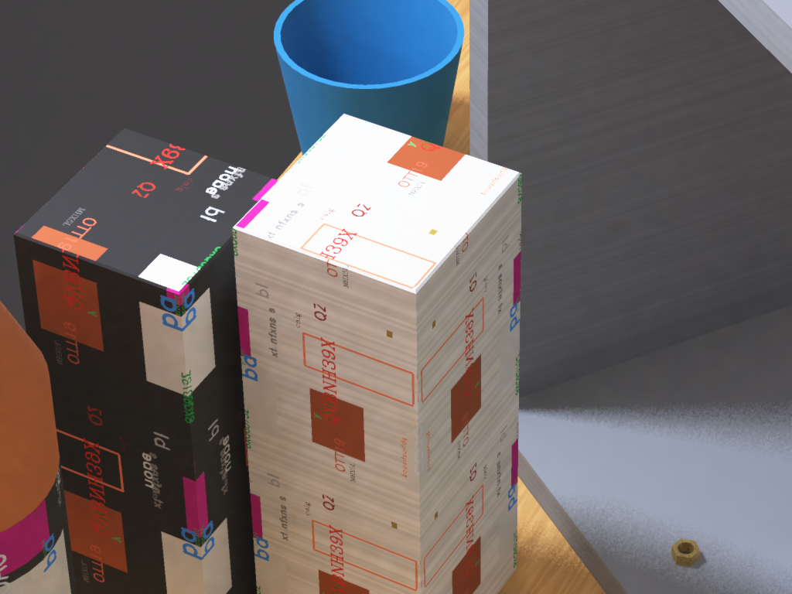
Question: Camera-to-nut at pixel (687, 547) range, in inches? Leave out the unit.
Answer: 45.1

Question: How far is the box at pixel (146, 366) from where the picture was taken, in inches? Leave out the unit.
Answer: 41.2

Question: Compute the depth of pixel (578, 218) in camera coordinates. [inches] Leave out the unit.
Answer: 46.1

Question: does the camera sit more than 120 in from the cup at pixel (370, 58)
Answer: No

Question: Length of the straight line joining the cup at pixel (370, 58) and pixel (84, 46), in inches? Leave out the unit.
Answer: 62.0

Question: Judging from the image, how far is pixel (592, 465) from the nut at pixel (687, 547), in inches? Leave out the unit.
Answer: 2.4

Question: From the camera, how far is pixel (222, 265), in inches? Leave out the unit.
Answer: 40.8

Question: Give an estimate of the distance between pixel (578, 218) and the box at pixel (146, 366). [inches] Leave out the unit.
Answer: 8.3

